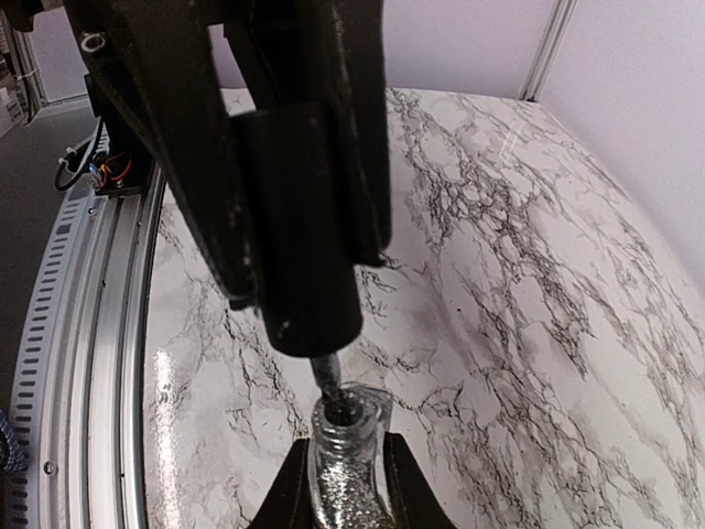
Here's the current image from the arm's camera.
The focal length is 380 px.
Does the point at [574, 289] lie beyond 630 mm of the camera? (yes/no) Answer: no
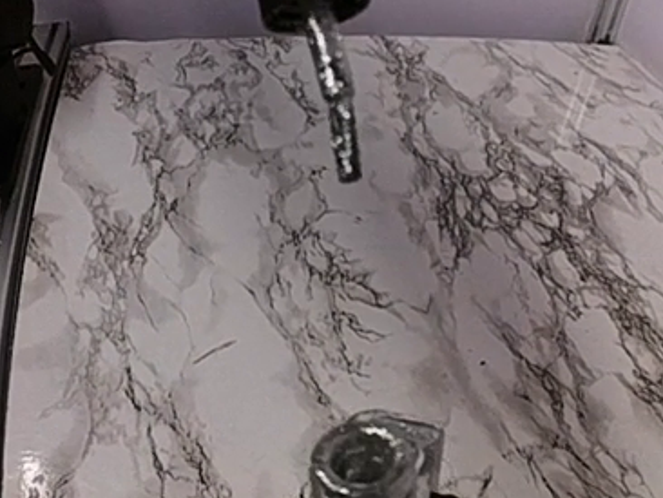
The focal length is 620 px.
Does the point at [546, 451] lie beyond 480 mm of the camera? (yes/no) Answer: no
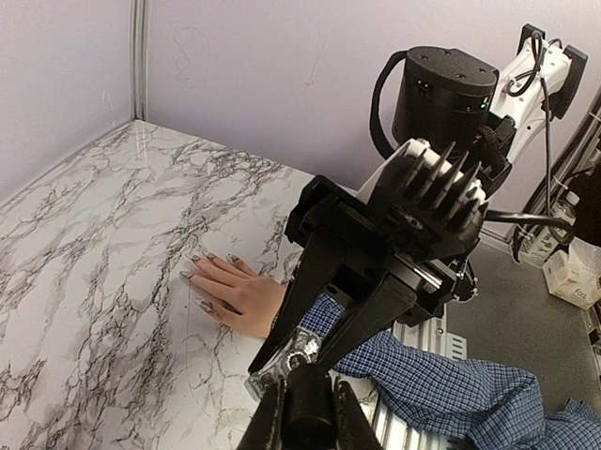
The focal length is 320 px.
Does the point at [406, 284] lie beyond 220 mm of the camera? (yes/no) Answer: no
